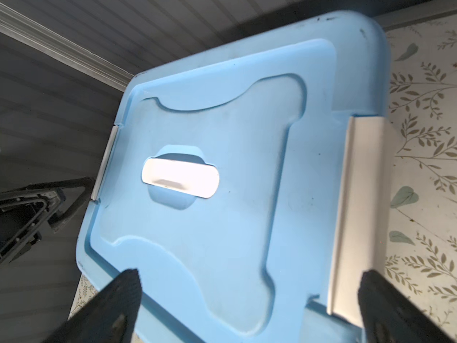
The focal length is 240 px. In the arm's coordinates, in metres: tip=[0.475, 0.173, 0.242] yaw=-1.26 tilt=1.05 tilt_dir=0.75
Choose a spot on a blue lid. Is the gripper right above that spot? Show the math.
Blue lid: pixel (249, 108)
Spot straight below the gripper: (301, 277)
Error right in the image ≈ -0.029 m
Error up in the image ≈ 0.108 m
Image right, in the arm's axes = (cos(yaw), sin(yaw)) = (cos(-1.26), sin(-1.26)) = (0.306, -0.952)
Image up, in the arm's axes = (-sin(yaw), cos(yaw)) = (0.952, 0.306)
Move = error right × image right + error up × image up = -0.029 × (0.306, -0.952) + 0.108 × (0.952, 0.306) = (0.094, 0.061) m
Target = tip + move = (0.475, 0.173) + (0.094, 0.061) = (0.569, 0.234) m
Distance to move = √(0.094² + 0.061²) = 0.112 m
Lined up (within 0.02 m)? 0.112 ≥ 0.02, so no
